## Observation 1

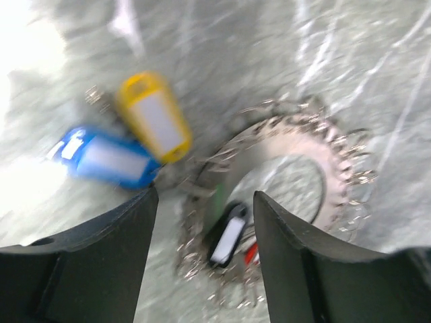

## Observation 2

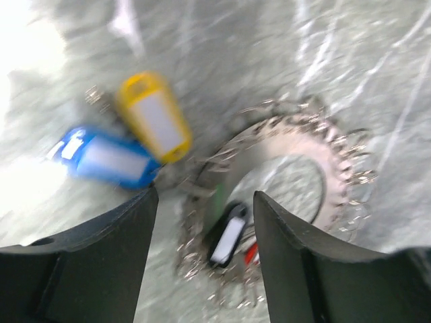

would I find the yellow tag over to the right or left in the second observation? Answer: left
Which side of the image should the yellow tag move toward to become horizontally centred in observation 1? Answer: right
